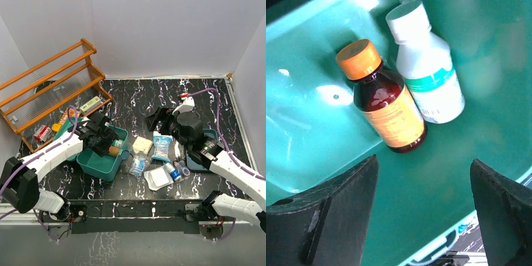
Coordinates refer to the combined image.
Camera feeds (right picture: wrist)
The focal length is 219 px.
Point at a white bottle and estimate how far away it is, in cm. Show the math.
Location: (427, 72)
Endpoints: (400, 74), (449, 47)
Span in pixels = sqrt((449 - 400)^2 + (74 - 47)^2) = 56 px
Physical span ≈ 4.3 cm
Depth = focal length * physical span / span in pixels = 219 * 4.3 / 56 = 16.8 cm
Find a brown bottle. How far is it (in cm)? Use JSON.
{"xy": [387, 109], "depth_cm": 16.8}
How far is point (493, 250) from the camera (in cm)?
9.7
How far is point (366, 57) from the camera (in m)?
0.15
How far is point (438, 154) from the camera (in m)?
0.20
